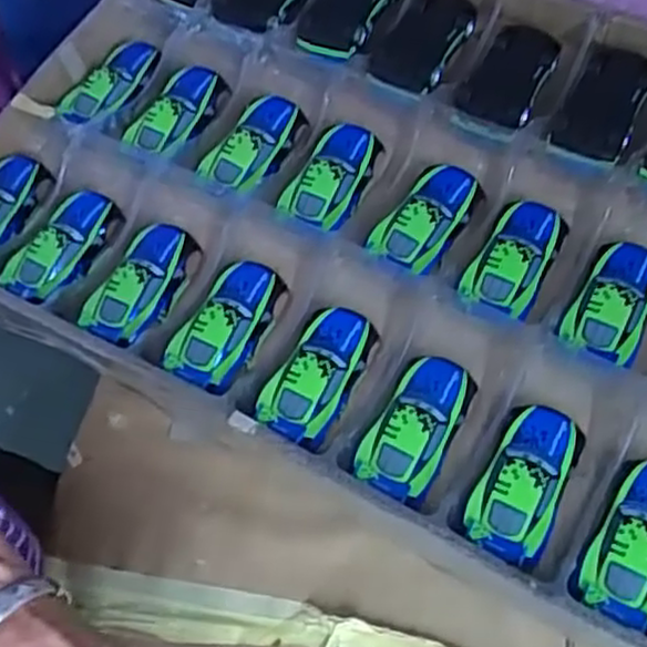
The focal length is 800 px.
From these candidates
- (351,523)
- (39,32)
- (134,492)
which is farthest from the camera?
(39,32)

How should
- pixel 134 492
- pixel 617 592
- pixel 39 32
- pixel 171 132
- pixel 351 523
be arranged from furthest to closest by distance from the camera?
pixel 39 32 → pixel 171 132 → pixel 134 492 → pixel 351 523 → pixel 617 592

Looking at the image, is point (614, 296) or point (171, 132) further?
point (171, 132)

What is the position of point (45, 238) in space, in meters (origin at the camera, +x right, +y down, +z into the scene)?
(-0.220, -0.067, 0.654)

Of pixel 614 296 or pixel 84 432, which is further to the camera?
pixel 84 432

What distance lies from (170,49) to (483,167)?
304mm

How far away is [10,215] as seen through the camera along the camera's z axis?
0.677 meters

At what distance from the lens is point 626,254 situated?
577 millimetres

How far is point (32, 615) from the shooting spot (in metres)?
0.290

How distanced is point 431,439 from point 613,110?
298mm

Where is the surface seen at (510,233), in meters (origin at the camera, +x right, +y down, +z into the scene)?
(0.139, -0.067, 0.590)

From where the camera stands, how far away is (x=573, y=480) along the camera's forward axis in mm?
527

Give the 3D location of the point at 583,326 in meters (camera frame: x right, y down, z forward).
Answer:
(0.182, 0.002, 0.551)

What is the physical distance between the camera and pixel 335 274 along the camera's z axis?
0.611 m

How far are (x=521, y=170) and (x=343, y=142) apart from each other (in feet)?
0.468

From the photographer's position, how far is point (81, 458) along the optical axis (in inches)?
23.83

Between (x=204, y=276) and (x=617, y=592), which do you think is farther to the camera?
(x=204, y=276)

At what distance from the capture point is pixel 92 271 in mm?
647

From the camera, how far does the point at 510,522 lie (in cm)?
50.0

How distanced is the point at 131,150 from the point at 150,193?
0.043m

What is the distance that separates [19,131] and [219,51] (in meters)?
0.190

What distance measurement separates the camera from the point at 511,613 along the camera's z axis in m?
0.506

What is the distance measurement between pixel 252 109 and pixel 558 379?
339 millimetres
